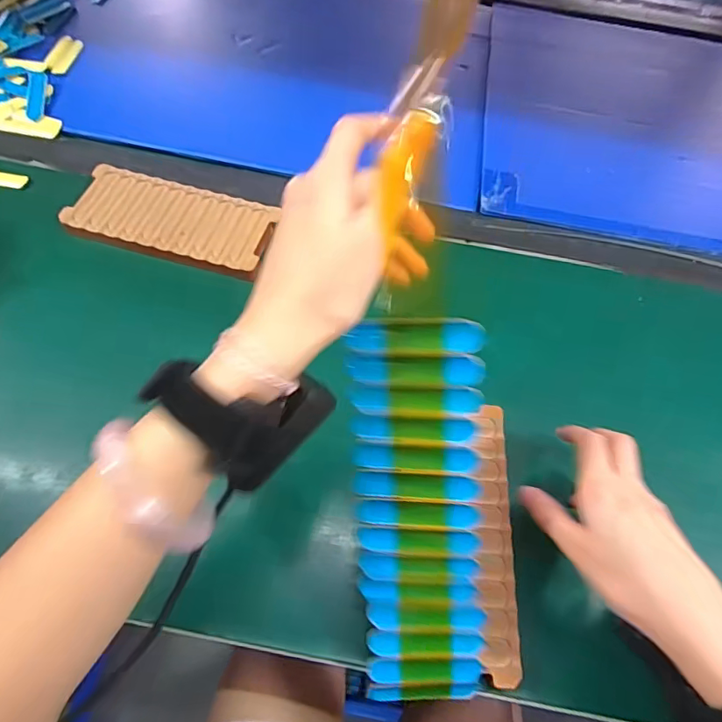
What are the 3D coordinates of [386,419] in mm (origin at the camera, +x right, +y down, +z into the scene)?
(13, 29, 238)

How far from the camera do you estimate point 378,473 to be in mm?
245

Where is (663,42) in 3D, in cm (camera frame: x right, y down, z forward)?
(40.3, -42.2, 64.8)

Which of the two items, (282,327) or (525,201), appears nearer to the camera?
(282,327)

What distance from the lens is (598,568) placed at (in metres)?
0.24

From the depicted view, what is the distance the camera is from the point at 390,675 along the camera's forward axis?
0.26 metres

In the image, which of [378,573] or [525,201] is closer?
[378,573]

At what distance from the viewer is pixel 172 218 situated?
16.85 inches

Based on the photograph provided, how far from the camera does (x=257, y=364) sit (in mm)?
197

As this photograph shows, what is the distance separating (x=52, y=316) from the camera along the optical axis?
1.360 ft

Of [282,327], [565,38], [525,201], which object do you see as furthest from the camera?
[565,38]

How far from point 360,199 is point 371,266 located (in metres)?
0.03

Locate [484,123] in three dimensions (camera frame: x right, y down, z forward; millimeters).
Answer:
(134, -256, 530)

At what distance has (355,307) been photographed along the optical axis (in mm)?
206

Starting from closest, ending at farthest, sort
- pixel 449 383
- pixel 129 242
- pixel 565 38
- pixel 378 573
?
pixel 449 383 < pixel 378 573 < pixel 129 242 < pixel 565 38

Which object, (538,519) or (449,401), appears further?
(538,519)

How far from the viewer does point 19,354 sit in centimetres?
40.3

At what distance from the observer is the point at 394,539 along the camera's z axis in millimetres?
251

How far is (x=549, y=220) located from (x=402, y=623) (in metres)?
0.38

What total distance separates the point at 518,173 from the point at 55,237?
16.84 inches

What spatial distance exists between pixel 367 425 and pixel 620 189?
41.7 centimetres

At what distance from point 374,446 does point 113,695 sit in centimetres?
93.7

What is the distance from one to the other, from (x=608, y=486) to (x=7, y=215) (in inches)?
20.38
